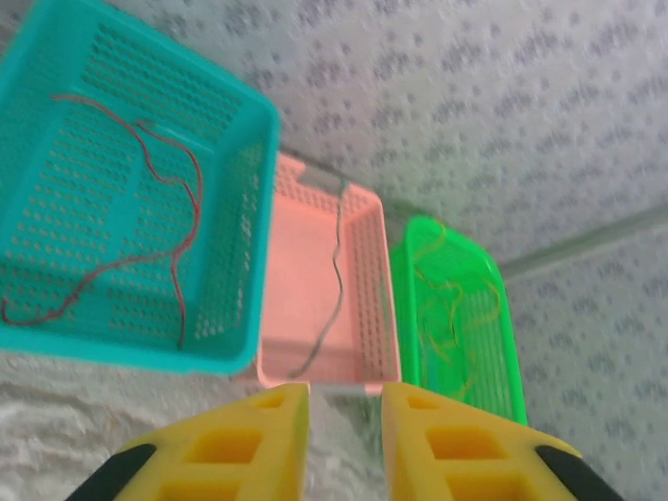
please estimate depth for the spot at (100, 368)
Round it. 0.39m.
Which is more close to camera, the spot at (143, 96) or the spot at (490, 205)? The spot at (143, 96).
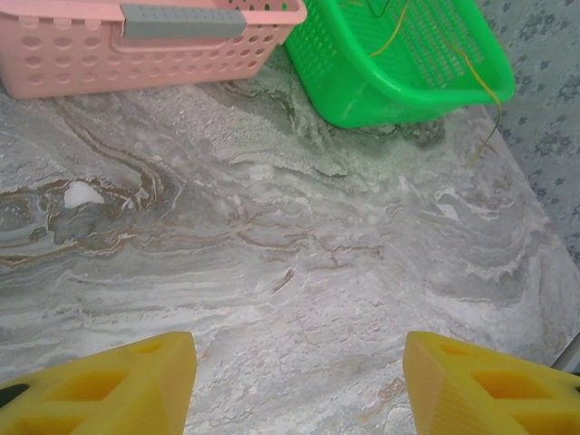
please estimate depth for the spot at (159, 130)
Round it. 0.27m.
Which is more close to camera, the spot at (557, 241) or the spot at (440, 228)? The spot at (440, 228).
